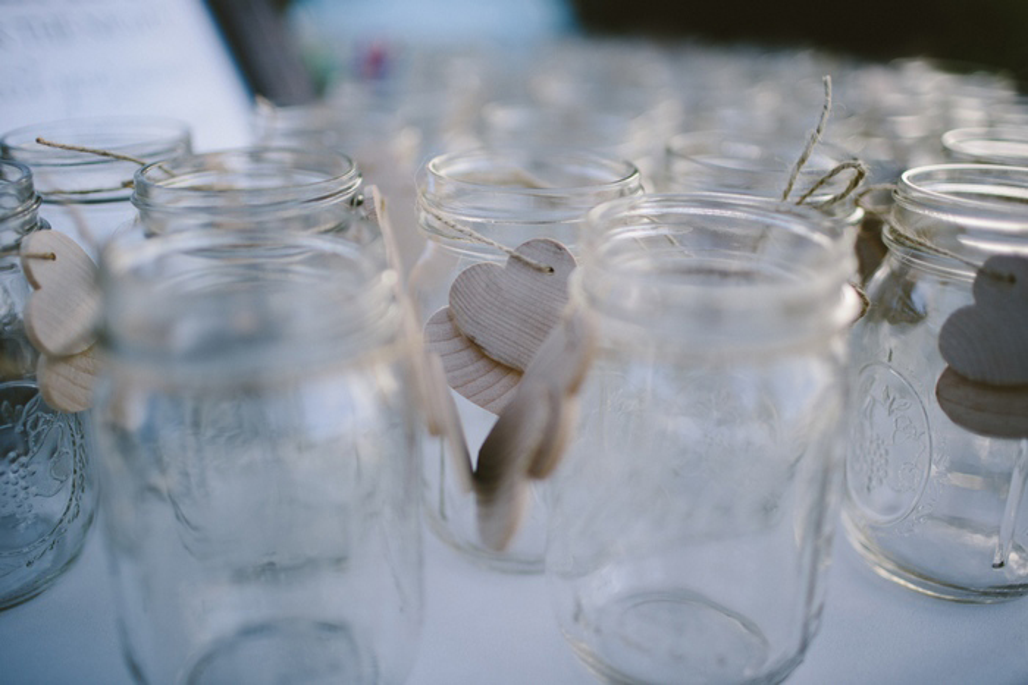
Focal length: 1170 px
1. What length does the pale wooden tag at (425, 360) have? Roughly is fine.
8 centimeters.
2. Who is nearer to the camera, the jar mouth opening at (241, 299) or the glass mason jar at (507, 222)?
The jar mouth opening.
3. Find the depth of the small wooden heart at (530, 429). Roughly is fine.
29 centimeters.
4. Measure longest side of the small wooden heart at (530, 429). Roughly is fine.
6 centimeters.
